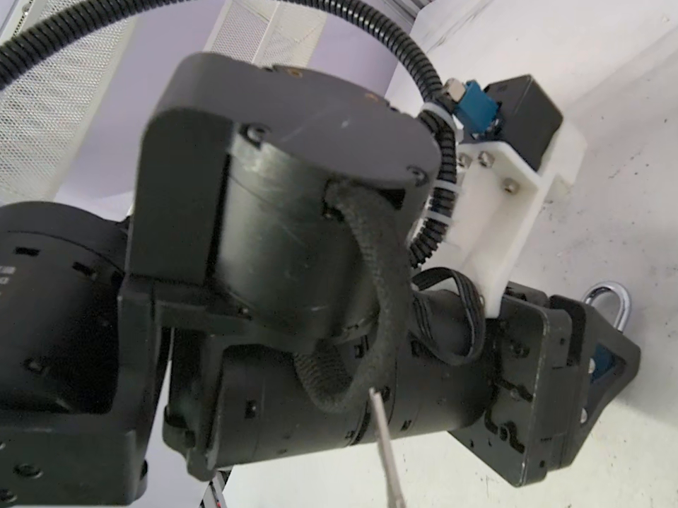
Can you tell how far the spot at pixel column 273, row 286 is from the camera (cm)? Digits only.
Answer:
11.9
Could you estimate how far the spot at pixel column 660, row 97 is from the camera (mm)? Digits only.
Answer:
277
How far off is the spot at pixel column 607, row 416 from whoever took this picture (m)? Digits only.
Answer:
0.227
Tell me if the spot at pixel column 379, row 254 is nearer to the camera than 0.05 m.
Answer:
No
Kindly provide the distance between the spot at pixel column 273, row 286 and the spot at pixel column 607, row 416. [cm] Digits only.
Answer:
20.3
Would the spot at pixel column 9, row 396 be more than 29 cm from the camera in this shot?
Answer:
No
